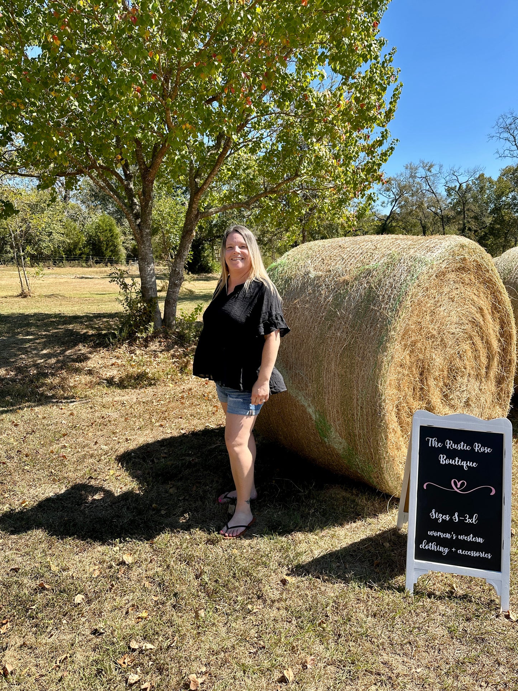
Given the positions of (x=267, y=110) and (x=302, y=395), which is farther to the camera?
(x=267, y=110)

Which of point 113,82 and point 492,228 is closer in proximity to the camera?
point 113,82

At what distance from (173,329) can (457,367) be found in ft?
22.4

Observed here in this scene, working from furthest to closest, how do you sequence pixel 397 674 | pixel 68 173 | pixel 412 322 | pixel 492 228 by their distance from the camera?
pixel 492 228
pixel 68 173
pixel 412 322
pixel 397 674

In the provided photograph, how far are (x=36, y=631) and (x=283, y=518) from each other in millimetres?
1962

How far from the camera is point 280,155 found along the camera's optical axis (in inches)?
399

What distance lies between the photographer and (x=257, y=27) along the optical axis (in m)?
6.62

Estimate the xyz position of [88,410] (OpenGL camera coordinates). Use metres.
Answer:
(-2.43, -0.93, -6.70)

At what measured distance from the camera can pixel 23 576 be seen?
3.33 meters

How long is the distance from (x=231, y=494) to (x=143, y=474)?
1.08m

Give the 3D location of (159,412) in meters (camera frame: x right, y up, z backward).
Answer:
(-1.41, -0.95, -6.66)

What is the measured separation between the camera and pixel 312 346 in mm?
4129

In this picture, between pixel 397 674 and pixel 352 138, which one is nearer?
pixel 397 674

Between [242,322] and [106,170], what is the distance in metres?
7.17

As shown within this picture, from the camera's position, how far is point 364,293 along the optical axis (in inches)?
153

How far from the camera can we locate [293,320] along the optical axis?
171 inches

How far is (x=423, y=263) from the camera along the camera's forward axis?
149 inches

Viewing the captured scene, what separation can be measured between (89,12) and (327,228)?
20608mm

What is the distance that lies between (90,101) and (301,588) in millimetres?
6908

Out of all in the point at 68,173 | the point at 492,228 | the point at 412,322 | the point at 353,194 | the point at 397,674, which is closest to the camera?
the point at 397,674

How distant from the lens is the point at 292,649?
8.93 ft

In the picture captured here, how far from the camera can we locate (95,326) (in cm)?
1184

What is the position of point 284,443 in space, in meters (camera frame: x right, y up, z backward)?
(0.26, -1.01, -4.87)
